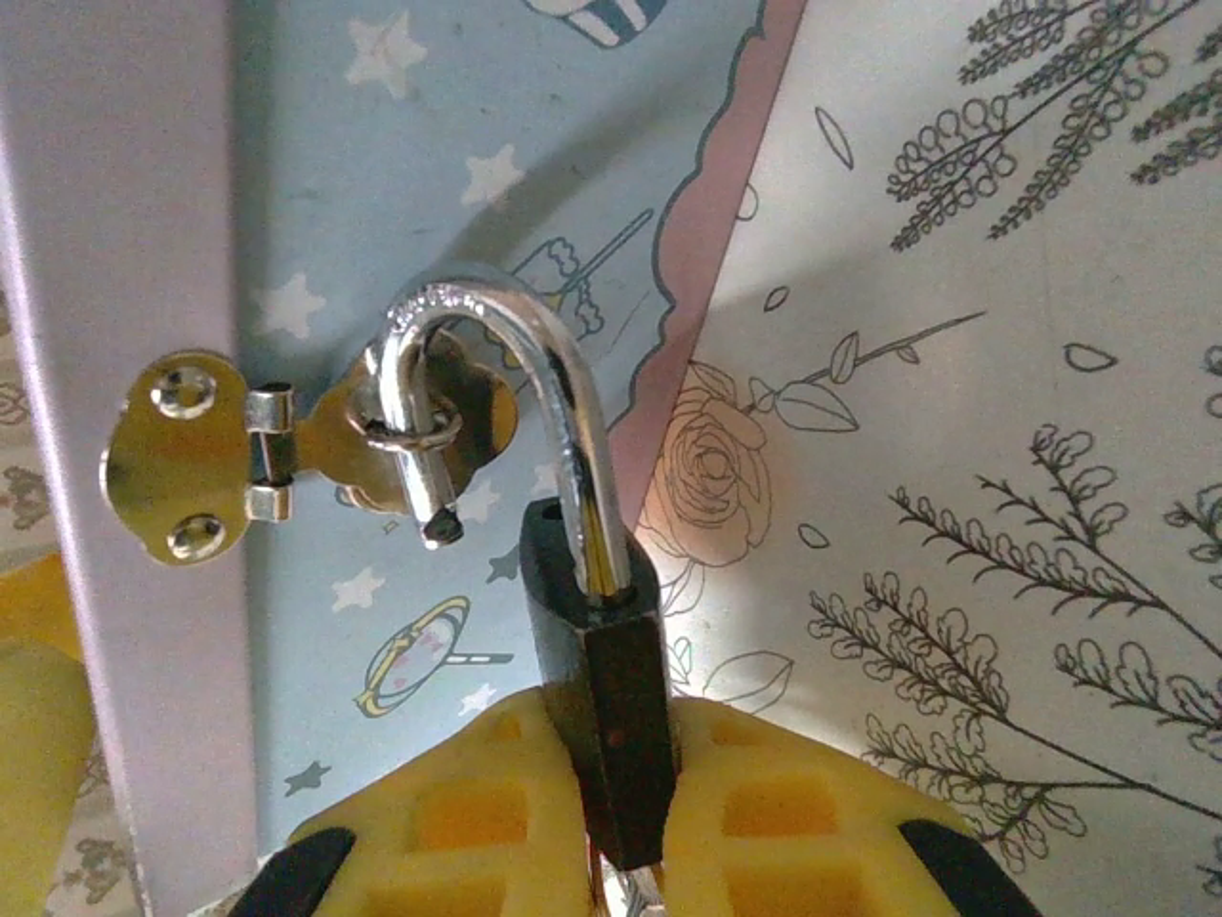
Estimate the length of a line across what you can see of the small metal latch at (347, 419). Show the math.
Physical span ≈ 4.1 cm
Opposite edges: (102, 477), (504, 383)
Span in the image = √((504 - 102)² + (477 - 383)²) = 413 px
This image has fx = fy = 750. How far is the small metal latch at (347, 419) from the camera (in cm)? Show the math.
Depth = focal length · physical span / span in the image = 750 · 4.1 / 413 = 7.4 cm
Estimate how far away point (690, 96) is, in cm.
8.2
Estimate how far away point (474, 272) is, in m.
0.073
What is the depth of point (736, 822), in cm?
6.8
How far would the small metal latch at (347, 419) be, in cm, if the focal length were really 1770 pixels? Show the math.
Depth = focal length · physical span / span in the image = 1770 · 4.1 / 413 = 17.6 cm
